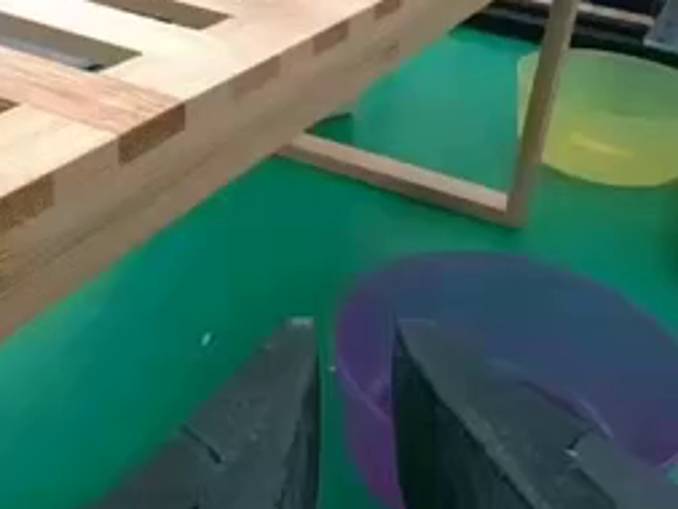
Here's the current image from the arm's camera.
Not the pixel distance, the real one: how far is the point at [489, 470] from the point at [620, 121] (mm)?
Close to 437 mm.
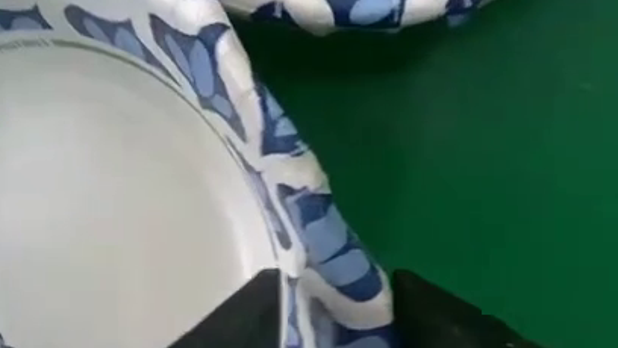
Not the pixel distance, the real one: how far is the point at [438, 44] from the point at [349, 37] (mm)?
Close to 24 mm.
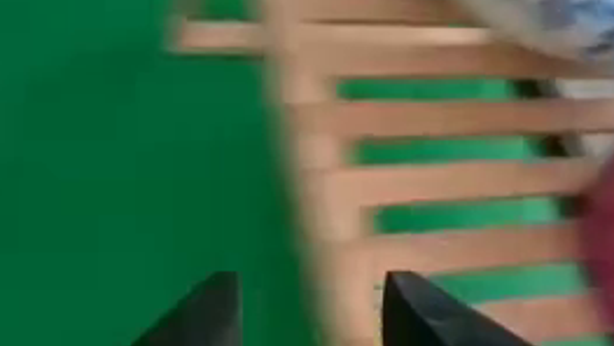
Not the pixel distance, the real one: how far is the point at [332, 82] from the point at [519, 118] (mm)?
Close to 76 mm.
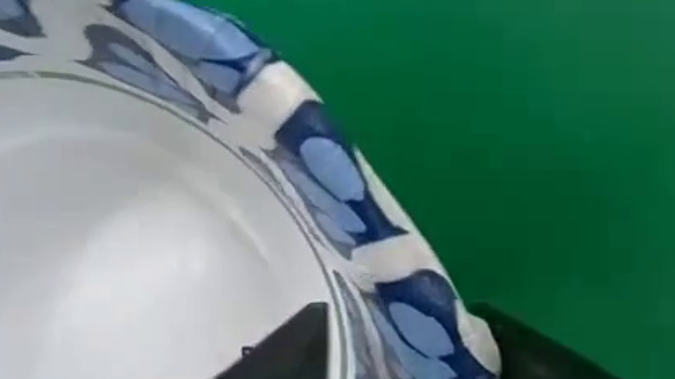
Not the pixel distance, the real one: how far is the point at [657, 352] from the point at [121, 137] (mm)?
Close to 141 mm.
